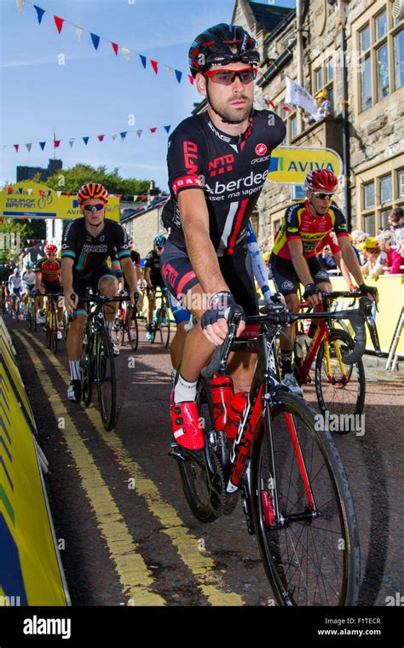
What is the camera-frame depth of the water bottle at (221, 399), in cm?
318.8
